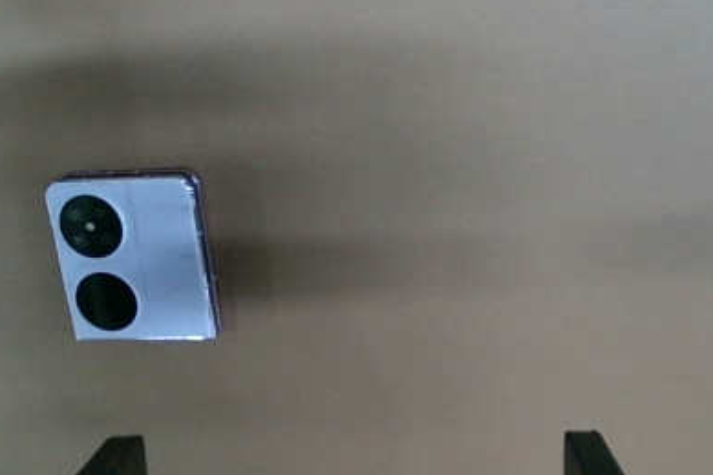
Query: Teleop check — nudging the hand 4 inches forward, would it still be short of the phone at 128,225? Answer in JSON.
Result: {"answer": true}
Query: I need to line up with the phone at 128,225. How far sideways (inches)? Roughly is fine. Answer in JSON. Positive means right.
Result: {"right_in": -5}
